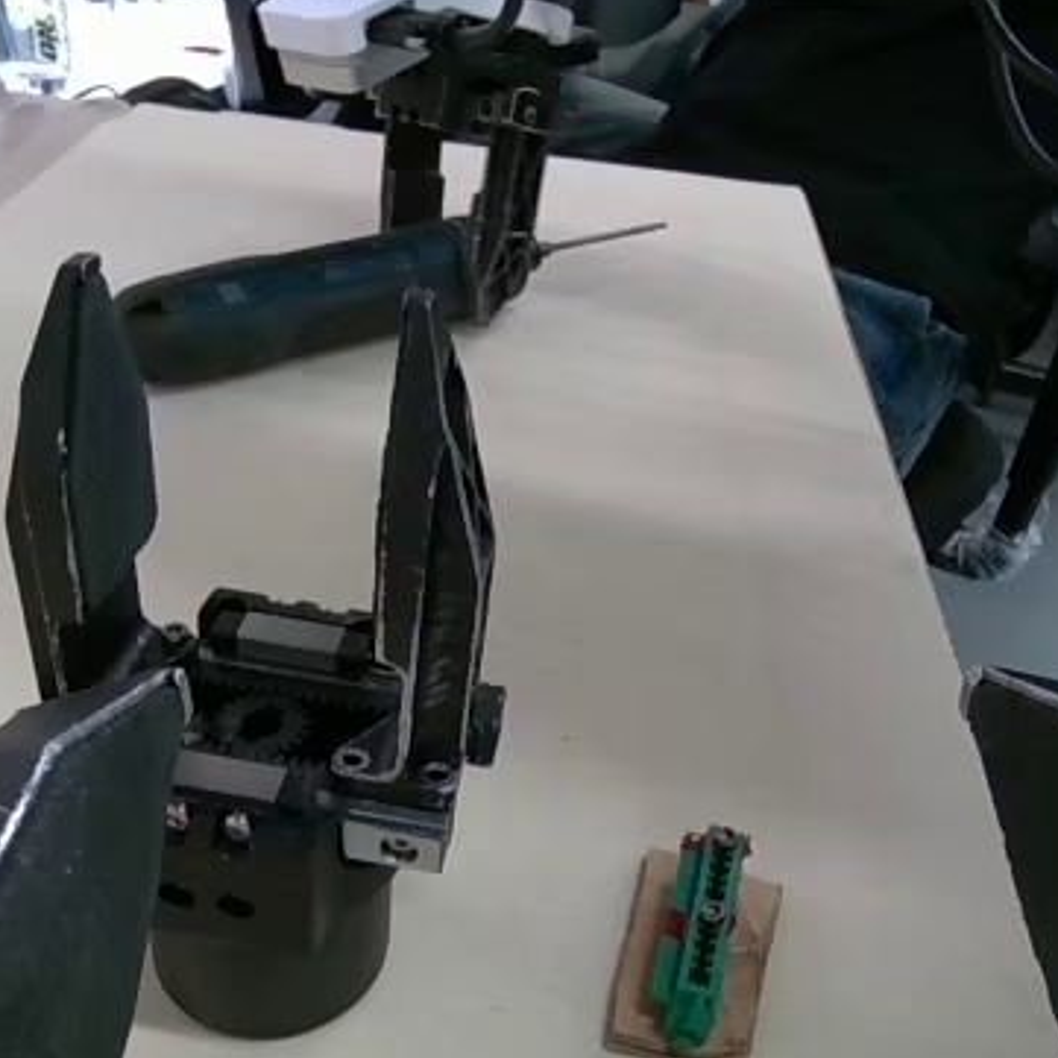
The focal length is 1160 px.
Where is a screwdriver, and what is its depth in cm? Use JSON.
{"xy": [232, 317], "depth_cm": 39.5}
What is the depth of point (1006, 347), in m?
0.99
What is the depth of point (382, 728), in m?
0.20
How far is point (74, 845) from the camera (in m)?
0.08
